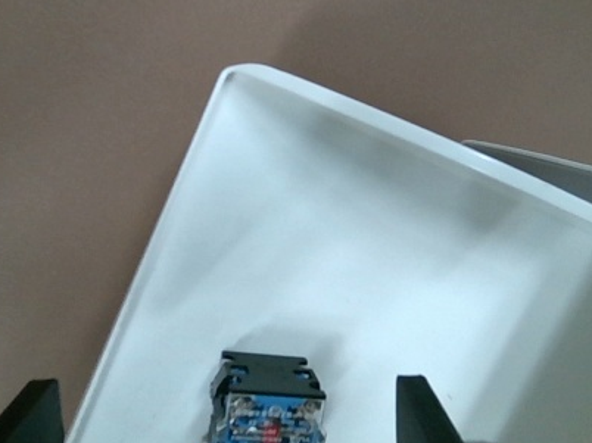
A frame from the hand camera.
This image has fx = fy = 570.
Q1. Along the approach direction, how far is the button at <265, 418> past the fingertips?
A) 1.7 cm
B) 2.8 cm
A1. A) 1.7 cm

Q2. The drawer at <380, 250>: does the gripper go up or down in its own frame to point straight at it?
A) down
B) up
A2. B) up

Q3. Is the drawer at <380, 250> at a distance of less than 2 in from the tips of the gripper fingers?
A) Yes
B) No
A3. B) No

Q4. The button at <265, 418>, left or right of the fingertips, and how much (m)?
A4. right by 0.011 m

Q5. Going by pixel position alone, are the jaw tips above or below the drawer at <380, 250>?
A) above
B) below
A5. B) below

